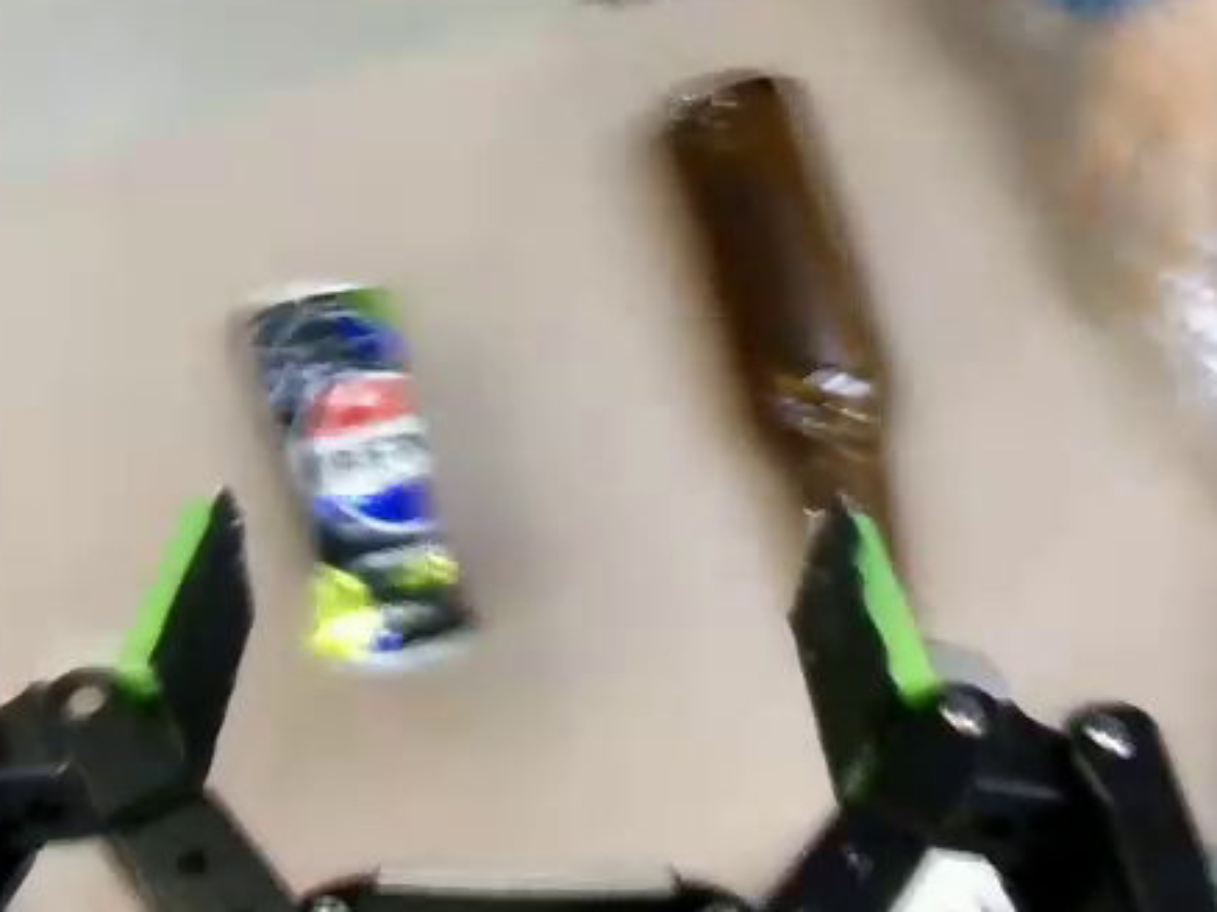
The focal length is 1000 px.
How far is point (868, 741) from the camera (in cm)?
10.2
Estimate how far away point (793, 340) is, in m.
0.287
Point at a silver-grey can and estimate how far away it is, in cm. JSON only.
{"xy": [359, 476], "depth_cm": 27.0}
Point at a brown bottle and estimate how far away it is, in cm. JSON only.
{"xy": [782, 276], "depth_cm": 29.0}
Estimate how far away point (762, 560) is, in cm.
29.9
